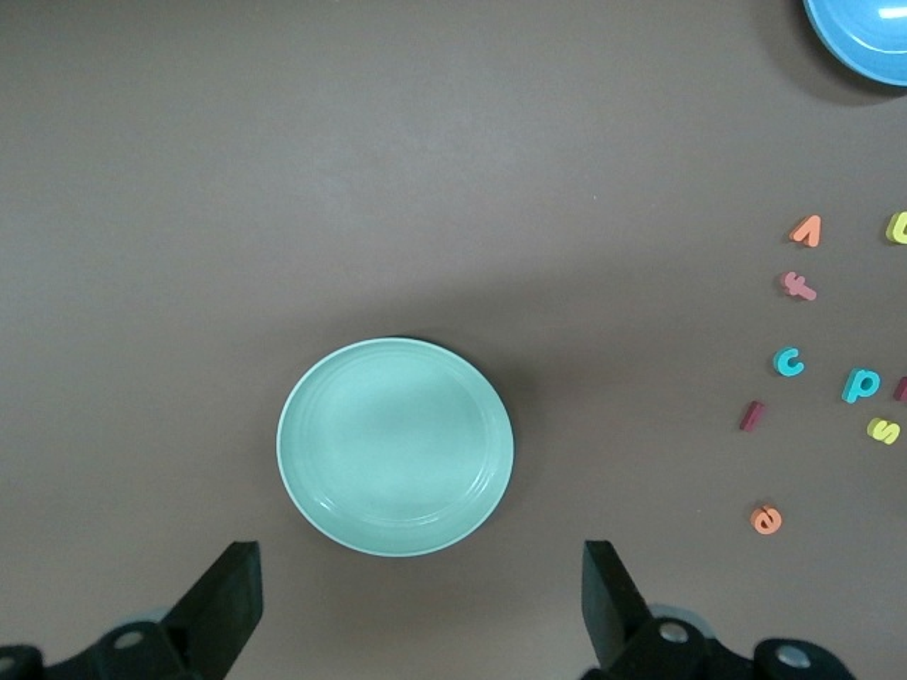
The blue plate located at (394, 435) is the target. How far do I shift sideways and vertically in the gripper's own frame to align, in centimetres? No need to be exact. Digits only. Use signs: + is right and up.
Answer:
[-5, -4]
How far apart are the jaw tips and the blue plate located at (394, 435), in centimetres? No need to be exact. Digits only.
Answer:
32
